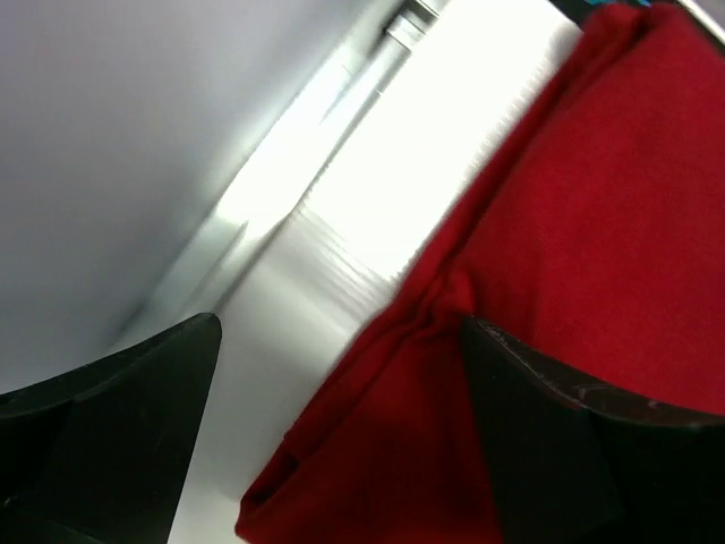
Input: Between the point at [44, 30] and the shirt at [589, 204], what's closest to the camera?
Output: point at [44, 30]
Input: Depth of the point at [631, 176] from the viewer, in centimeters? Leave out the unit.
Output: 15.3
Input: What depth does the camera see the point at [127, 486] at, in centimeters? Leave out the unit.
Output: 9.3
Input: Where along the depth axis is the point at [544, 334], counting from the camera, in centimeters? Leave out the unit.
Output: 14.9
